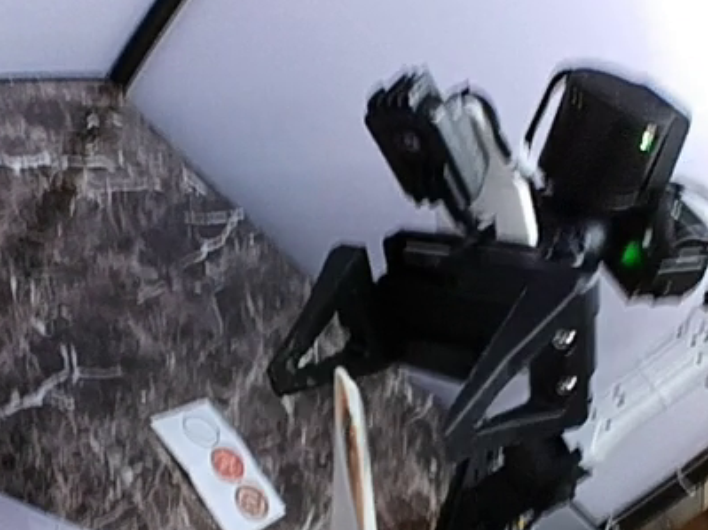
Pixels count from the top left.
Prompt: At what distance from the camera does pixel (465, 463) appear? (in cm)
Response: roughly 67.1 cm

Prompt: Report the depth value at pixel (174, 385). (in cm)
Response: roughly 48.5 cm

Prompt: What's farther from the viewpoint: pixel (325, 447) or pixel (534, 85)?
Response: pixel (534, 85)

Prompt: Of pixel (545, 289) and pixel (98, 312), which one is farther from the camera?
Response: pixel (98, 312)

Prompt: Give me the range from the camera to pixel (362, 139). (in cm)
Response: roughly 79.7 cm

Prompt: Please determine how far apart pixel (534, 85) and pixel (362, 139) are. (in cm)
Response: roughly 23.5 cm

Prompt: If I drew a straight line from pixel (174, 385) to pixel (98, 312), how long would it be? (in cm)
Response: roughly 9.1 cm

